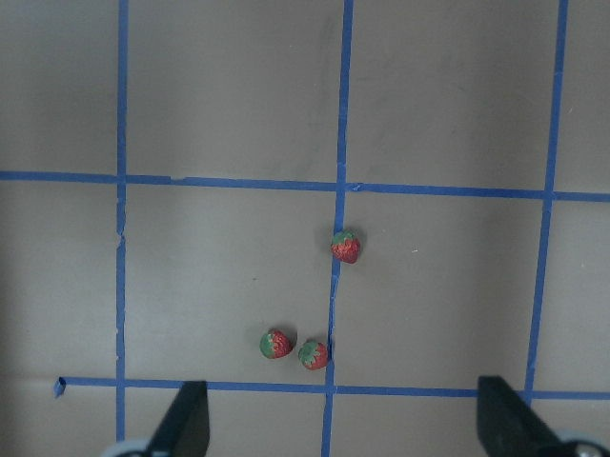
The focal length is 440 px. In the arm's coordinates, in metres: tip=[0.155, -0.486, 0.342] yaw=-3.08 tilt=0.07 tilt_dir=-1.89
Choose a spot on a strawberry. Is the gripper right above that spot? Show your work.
Strawberry: at (346, 245)
Going straight down, the gripper lands at: (312, 269)
Offset right in the image ≈ 0.036 m
Offset up in the image ≈ 0.029 m
Image right, in the arm's axes = (cos(yaw), sin(yaw)) = (cos(-3.08), sin(-3.08)) = (-0.998, -0.062)
Image up, in the arm's axes = (-sin(yaw), cos(yaw)) = (0.062, -0.998)
Move = offset right × image right + offset up × image up = 0.036 × (-0.998, -0.062) + 0.029 × (0.062, -0.998) = (-0.034, -0.031) m
Target = tip + move = (0.155, -0.486) + (-0.034, -0.031) = (0.121, -0.517) m
Length of the move = √((-0.034)² + (-0.031)²) = 0.046 m
Lined up (within 0.02 m)? 0.046 ≥ 0.02, so no
